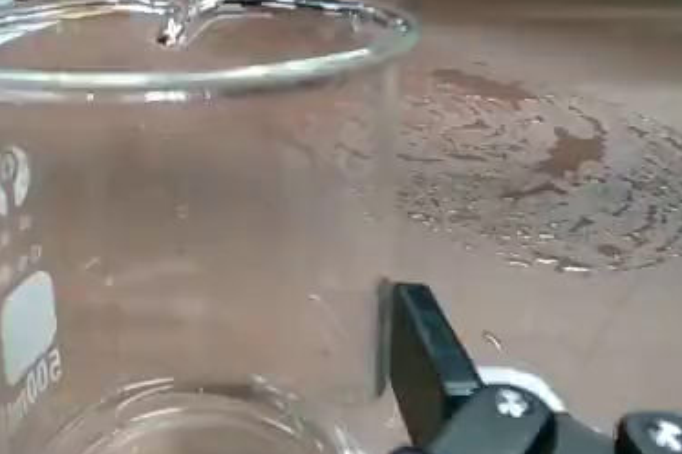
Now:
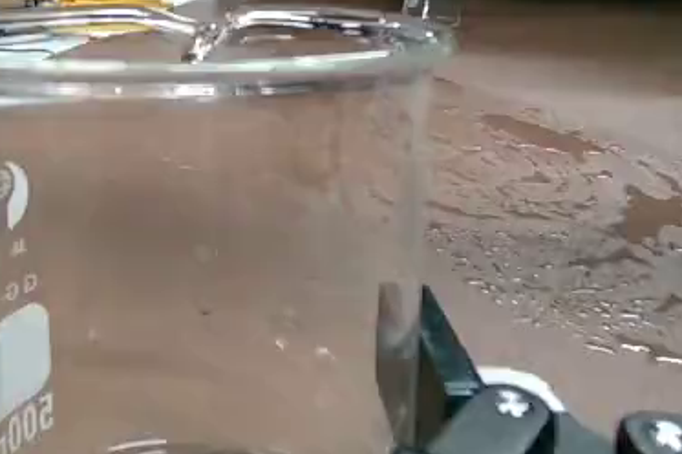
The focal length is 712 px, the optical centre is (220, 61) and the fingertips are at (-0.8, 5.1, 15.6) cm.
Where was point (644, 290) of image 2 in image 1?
[560, 214]
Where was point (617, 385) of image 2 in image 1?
[530, 293]
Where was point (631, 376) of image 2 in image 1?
[542, 284]
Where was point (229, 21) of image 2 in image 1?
[198, 1]
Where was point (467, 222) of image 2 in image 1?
[413, 165]
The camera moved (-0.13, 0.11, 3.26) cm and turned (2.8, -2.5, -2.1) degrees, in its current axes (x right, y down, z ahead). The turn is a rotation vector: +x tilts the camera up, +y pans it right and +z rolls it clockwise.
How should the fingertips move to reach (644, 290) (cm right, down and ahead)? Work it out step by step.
Match in image 1: (560, 214)
Lens distortion: small
Corrected for the turn = (560, 214) rotated by (-2.8, 2.5, 2.1) degrees = (597, 268)
Shift in x = 597 − 644 = -47 px
Pixels from centre = 597 − 220 = 377 px
Depth = (focal length × move right − pixels from centre × move ahead) / shift = (712 × (-0.13) − 377 × 3.26) / (-47) = (-92.56 − 1229.02) / (-47) = -1321.58 / (-47) = 28.1 cm
Right of the camera ≈ 16.9 cm
Down from the camera ≈ 9.1 cm
From the fingertips = (right, down, depth) − fingertips = (16.9, 9.1, 28.1) − (-0.8, 5.1, 15.6) = (17.7, 4.0, 12.5) cm
Between the fingers? no
